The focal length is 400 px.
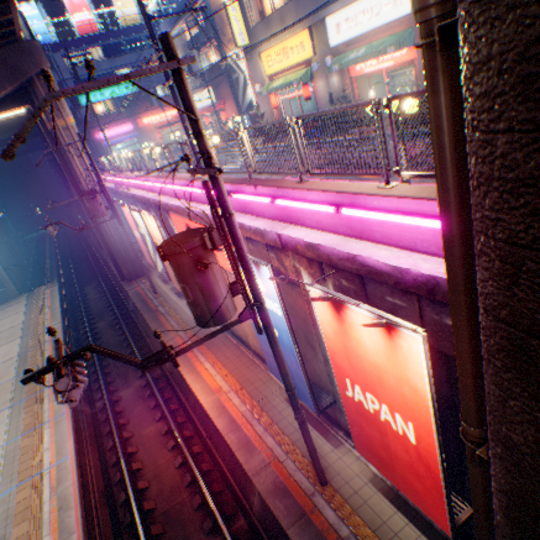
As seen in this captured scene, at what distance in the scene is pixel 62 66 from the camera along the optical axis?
171 ft

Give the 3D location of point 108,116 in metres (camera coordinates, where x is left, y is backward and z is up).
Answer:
(21.66, -55.57, 20.40)

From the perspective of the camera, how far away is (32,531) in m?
11.1

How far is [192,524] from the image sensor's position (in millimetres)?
11141

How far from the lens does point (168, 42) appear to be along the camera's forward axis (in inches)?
236

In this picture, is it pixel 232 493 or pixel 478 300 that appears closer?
pixel 478 300

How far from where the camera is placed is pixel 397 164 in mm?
6122

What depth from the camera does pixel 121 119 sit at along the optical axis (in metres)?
56.4

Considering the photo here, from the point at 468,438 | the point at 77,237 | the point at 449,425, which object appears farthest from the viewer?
the point at 77,237

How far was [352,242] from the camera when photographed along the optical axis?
670cm

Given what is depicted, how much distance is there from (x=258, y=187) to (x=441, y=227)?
7.69 metres

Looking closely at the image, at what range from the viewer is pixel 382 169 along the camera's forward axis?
6141 millimetres

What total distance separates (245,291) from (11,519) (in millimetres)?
11081

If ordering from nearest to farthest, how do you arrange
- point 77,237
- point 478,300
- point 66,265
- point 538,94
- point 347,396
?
point 538,94, point 478,300, point 347,396, point 66,265, point 77,237

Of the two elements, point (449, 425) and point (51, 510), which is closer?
point (449, 425)

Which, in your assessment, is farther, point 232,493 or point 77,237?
point 77,237

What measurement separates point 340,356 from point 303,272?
2.13 meters

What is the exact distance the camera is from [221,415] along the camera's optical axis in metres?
13.2

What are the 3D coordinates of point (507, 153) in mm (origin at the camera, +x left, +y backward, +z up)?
(-810, -1347, 391)

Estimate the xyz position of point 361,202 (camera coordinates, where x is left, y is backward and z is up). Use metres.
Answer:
(-1.49, -6.44, 1.08)

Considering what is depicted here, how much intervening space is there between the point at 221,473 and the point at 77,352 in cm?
853

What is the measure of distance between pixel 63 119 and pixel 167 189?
12.8 metres

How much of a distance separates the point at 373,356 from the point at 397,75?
20286mm
